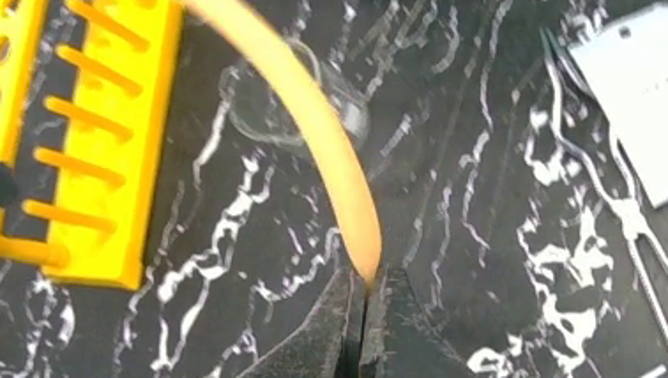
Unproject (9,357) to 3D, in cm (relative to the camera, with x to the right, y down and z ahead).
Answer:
(-22.6, 11.9, 56.0)

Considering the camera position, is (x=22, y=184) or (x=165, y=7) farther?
(x=22, y=184)

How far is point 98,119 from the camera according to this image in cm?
52.5

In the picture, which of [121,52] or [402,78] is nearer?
[402,78]

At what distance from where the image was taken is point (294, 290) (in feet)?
1.508

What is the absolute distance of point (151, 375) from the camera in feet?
1.630

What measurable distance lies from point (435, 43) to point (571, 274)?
0.160m

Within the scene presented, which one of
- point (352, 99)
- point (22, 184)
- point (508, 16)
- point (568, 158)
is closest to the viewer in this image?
point (568, 158)

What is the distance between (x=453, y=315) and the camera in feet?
1.337

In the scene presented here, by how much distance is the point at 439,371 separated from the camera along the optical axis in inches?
3.60

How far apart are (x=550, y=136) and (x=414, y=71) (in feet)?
0.310

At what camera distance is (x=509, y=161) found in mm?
412

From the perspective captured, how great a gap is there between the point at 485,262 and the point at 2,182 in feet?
0.771

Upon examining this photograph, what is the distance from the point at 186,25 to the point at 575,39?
10.93 inches

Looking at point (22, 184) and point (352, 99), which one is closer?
point (352, 99)

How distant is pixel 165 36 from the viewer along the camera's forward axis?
1.781ft

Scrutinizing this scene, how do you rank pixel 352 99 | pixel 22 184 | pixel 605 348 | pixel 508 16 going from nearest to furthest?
pixel 605 348 < pixel 508 16 < pixel 352 99 < pixel 22 184

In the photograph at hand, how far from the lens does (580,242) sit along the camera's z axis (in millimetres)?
382

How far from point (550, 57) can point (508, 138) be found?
0.165 feet

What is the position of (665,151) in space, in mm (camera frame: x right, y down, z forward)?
(163, -19, 362)

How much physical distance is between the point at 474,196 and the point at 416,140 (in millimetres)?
51

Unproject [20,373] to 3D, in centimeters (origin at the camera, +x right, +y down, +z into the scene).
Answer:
(-21.5, 12.8, 55.2)

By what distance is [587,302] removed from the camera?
14.74 inches
